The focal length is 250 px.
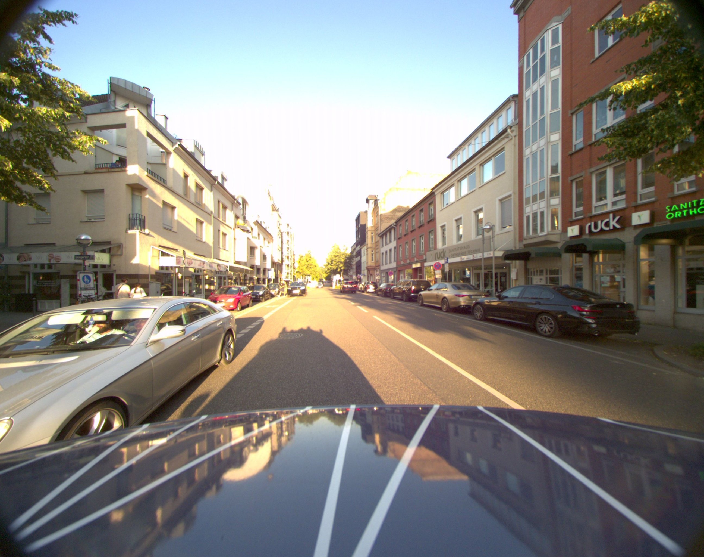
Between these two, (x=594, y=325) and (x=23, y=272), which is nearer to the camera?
(x=594, y=325)

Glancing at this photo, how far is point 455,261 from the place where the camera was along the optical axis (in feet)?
56.4

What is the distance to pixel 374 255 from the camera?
48385 millimetres

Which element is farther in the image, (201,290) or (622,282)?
(201,290)

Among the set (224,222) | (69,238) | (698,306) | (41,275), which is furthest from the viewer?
(224,222)

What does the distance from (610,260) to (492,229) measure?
15.8ft

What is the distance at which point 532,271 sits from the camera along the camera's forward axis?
1267 cm

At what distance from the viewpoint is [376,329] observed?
8.02m

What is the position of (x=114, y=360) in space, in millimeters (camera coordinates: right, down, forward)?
(-2593, 854, 2683)

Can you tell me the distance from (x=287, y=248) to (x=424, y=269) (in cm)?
4556

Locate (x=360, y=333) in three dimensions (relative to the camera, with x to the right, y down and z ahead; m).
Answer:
(0.21, 1.59, 7.56)

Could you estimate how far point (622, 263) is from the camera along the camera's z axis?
8767 millimetres

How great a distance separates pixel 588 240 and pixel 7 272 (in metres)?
28.6

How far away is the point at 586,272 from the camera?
388 inches

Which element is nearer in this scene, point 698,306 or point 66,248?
point 698,306

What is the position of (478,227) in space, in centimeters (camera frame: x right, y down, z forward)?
(869, -371, 1721)

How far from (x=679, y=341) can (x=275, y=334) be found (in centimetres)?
1131

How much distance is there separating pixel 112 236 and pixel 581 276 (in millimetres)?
22649

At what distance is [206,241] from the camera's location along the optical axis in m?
20.4

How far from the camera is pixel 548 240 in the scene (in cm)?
1111

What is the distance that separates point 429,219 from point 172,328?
79.2 ft

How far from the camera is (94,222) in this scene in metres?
13.3

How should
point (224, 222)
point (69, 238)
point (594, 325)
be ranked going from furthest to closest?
point (224, 222), point (69, 238), point (594, 325)
